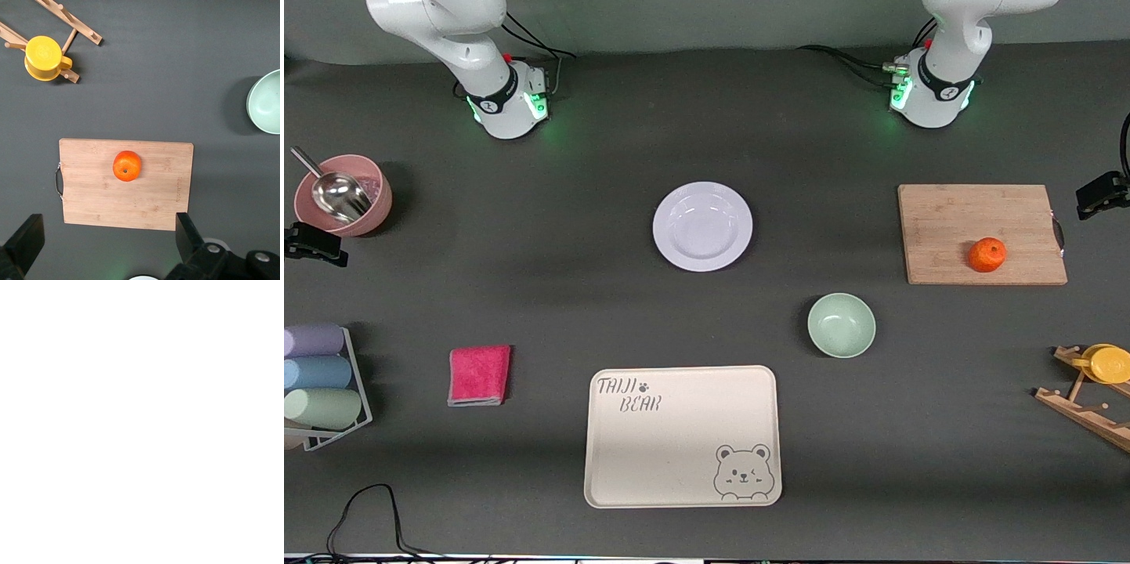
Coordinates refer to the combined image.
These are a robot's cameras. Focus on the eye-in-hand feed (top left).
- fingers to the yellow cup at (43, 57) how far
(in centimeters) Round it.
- Roughly 38 centimeters
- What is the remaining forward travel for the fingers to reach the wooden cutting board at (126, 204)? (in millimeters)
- Roughly 417 millimeters
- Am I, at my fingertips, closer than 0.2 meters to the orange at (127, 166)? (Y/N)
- N
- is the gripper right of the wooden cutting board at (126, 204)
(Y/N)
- N
